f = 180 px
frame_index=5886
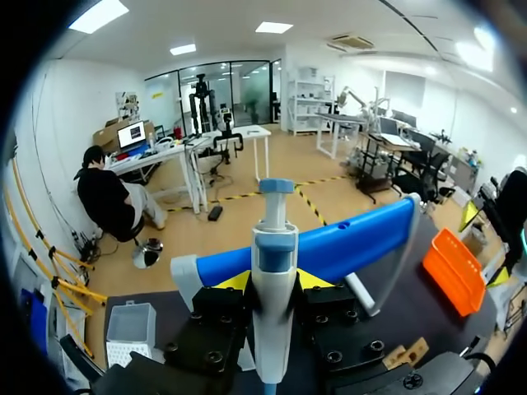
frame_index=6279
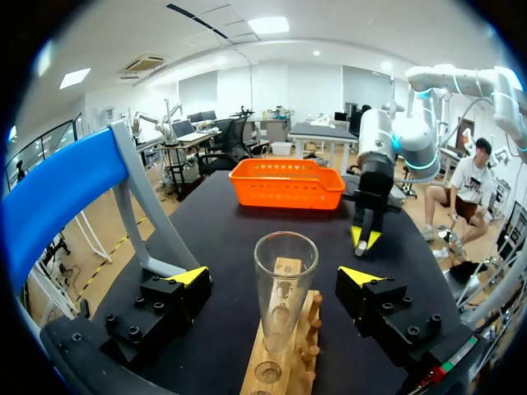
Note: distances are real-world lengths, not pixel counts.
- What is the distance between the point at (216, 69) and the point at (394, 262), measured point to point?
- ~594.6 cm
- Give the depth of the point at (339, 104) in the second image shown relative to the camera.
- ~411.9 cm
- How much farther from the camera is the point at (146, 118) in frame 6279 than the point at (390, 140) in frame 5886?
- 25.3 cm
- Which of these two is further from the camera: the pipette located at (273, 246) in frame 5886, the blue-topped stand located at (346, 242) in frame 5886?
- the blue-topped stand
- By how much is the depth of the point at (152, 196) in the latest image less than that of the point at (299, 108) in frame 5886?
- 369.3 cm
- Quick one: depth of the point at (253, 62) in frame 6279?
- ~366.0 cm
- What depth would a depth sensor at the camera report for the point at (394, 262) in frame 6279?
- ~27.6 cm
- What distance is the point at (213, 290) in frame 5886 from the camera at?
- ~8.2 cm
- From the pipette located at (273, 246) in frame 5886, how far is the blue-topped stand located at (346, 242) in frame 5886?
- ~9.9 cm
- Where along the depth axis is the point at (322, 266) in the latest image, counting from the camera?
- ~29.1 cm
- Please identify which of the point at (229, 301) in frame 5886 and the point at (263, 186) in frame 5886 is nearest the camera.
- the point at (229, 301) in frame 5886
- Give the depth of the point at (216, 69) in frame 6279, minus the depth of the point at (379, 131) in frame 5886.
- 224.3 cm
